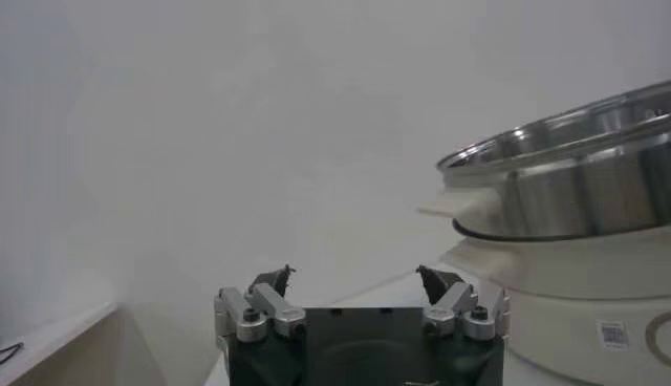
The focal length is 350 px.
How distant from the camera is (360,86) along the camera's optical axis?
0.636 meters

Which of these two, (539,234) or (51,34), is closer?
(539,234)

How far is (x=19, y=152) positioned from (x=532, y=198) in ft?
2.638

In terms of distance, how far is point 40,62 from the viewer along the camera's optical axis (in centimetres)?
59.3

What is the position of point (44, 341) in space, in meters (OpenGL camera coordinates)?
(-0.457, -0.229, -0.533)

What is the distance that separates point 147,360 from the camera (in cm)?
68.6

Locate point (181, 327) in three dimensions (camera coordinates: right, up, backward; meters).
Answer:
(-0.309, -0.264, -0.680)

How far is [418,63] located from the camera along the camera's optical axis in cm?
63.4

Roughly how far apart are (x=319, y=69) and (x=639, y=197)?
1.707ft

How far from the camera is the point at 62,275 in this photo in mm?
651

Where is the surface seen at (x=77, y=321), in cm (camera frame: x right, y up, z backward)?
(-45.1, -22.0, -59.1)

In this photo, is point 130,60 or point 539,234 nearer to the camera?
point 539,234

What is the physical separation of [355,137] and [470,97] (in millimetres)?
228

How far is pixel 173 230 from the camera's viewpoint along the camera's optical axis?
65.3 cm

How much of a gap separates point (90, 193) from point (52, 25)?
29.2 cm

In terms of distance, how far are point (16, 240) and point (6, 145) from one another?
175 mm

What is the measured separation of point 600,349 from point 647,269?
0.081 metres

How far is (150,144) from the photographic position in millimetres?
628

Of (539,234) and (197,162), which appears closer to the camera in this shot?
(539,234)

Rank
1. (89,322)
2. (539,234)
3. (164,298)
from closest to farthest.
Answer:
(539,234), (89,322), (164,298)

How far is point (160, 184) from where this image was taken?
0.640 m

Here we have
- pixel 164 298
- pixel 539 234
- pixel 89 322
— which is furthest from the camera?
pixel 164 298

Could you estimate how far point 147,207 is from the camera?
25.34 inches
